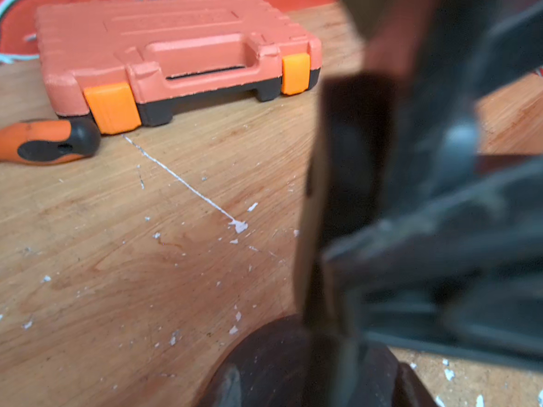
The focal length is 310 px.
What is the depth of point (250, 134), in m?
0.319
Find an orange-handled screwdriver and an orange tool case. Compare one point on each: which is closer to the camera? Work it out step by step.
Orange-handled screwdriver: at (40, 143), depth: about 24.1 cm
Orange tool case: at (132, 56), depth: about 28.3 cm
Comparison: 24.1 < 28.3
Closer: orange-handled screwdriver
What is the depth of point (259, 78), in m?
0.335
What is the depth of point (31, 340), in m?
0.169
